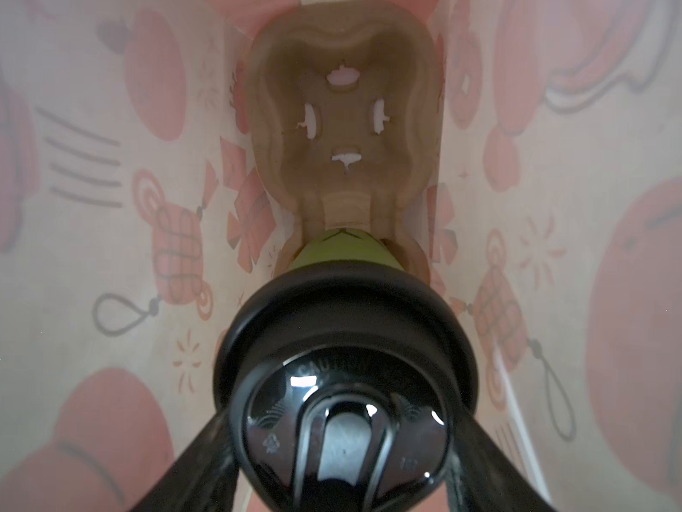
**Question:** Give the 3D distance separating pixel 419,445 and pixel 394,374. A rough figure will do. Reply in plain English.
**Answer:** Approximately 2 cm.

**Question:** Say whether pixel 419,445 is located less than 4.1 cm from the camera that shot this.
**Answer:** no

**Question:** What's the camera's distance to pixel 349,311? A rough figure will do. Reply in plain English.
**Answer:** Looks like 8 cm.

**Question:** Tell me how far into the scene pixel 394,374 sits, measured from the camera. A rough figure will do. Reply in plain English.
**Answer:** Roughly 8 cm.

**Question:** Say how far pixel 466,412 is from pixel 226,370. A rough figure will do. Reply in plain English.
**Answer:** Roughly 7 cm.

**Question:** Checking: how far is pixel 464,490 from my camera right now? A rough figure will do. Reply in plain English.
**Answer:** About 8 cm from the camera.

**Question:** What's the length of the vector from pixel 349,311 to pixel 382,422? A rough figure will do. Reply in plain English.
**Answer:** Close to 3 cm.

